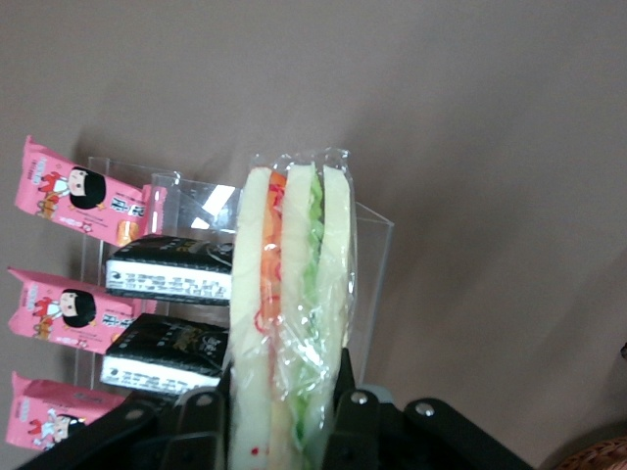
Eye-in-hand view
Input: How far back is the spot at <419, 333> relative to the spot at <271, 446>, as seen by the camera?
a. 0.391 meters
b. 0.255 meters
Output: b
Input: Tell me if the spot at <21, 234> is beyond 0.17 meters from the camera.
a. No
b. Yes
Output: b
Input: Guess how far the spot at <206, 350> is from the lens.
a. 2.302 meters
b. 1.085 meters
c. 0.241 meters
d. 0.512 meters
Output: c
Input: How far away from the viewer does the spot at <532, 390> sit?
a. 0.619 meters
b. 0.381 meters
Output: b
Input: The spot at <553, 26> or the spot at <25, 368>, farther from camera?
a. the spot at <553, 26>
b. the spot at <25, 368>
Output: b
